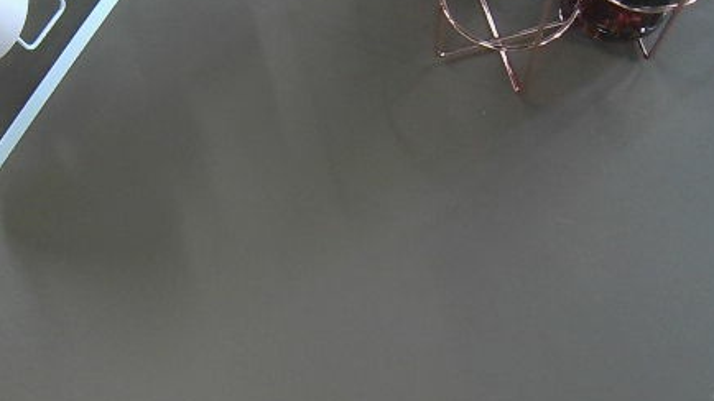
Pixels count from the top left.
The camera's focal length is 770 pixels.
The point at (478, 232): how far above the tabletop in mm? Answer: 0
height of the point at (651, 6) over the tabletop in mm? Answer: 46
